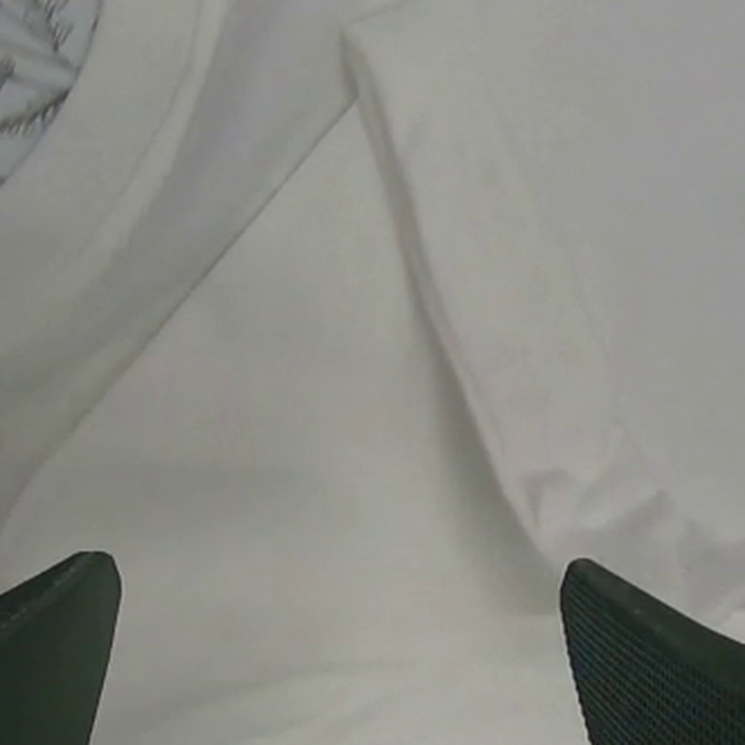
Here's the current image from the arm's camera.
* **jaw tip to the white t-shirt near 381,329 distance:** 9.9 cm
